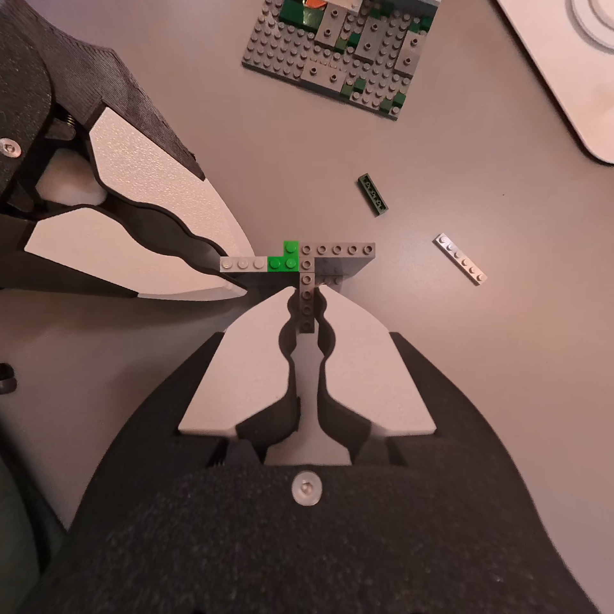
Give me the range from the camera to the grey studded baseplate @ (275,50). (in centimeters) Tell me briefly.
Around 19.9 centimetres.
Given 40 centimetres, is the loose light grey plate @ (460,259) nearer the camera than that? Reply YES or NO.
YES.
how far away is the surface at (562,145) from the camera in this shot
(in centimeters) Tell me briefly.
It's roughly 20.3 centimetres from the lens.
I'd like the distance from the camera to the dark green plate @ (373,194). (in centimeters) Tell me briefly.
It's roughly 19.5 centimetres from the lens.
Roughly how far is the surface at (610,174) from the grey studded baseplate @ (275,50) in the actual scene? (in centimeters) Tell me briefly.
About 27.9 centimetres.
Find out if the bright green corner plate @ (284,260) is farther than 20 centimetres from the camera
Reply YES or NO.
NO.
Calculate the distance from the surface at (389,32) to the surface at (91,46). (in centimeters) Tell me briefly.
roughly 21.2 centimetres
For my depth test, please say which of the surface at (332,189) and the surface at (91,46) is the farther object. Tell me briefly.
That's the surface at (332,189).
